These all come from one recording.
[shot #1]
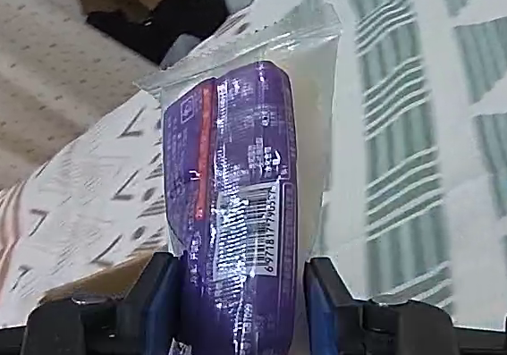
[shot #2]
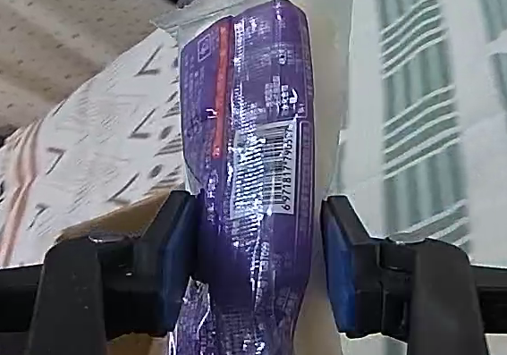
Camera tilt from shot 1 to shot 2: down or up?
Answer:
Down.
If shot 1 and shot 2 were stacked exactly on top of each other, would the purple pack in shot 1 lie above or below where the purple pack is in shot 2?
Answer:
Below.
